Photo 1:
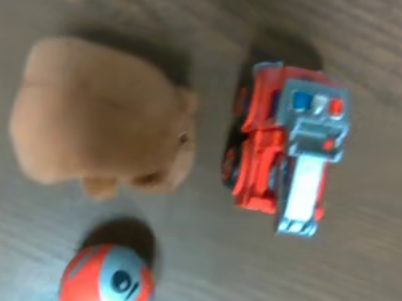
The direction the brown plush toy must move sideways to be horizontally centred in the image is right.
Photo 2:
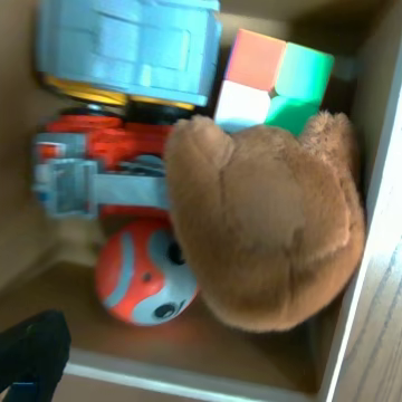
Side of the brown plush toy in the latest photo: right.
